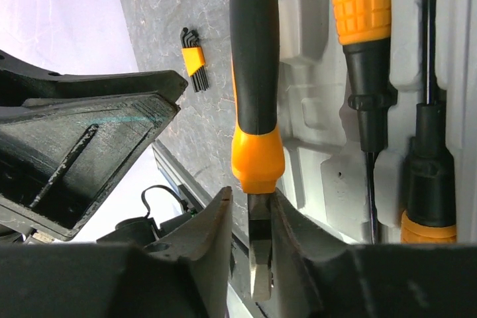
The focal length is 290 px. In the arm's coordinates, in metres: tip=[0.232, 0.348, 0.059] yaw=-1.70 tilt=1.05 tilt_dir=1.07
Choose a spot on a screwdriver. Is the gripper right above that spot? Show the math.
Screwdriver: pixel (257, 150)
Spot straight below the gripper: (309, 170)
Gap right in the picture ~ 0.021 m (measured parallel to the ground, though from here the point appears left of the landing spot)
Gap up in the picture ~ 0.039 m
Picture right, in the arm's axes = (cos(yaw), sin(yaw)) = (cos(-1.70), sin(-1.70)) = (-0.129, -0.992)
Picture up, in the arm's axes = (-sin(yaw), cos(yaw)) = (0.992, -0.129)
Move = gap right * picture right + gap up * picture up = 0.021 * (-0.129, -0.992) + 0.039 * (0.992, -0.129) = (0.036, -0.026) m
Target = tip + move = (0.232, 0.348) + (0.036, -0.026) = (0.268, 0.322) m
Length of the move = sqrt(0.036**2 + (-0.026)**2) = 0.044 m
Lined up (within 0.02 m)? 0.044 >= 0.02, so no
